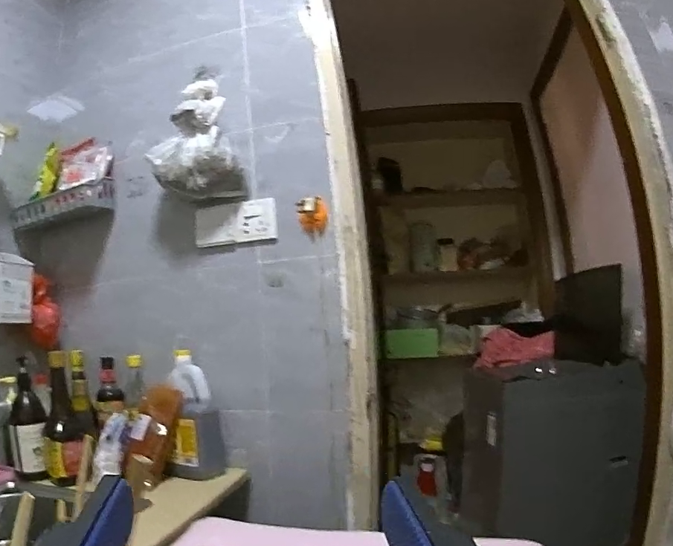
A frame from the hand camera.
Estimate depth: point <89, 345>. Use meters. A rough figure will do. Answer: Around 0.94 m.
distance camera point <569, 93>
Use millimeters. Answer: It's roughly 1540 mm from the lens.
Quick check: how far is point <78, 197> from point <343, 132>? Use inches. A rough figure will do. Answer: About 23 in, straight-line.
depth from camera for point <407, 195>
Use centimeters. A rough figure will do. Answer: 218 cm from the camera.
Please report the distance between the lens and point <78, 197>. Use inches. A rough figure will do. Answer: Somewhere near 34 in.
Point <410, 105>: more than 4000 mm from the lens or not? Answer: no
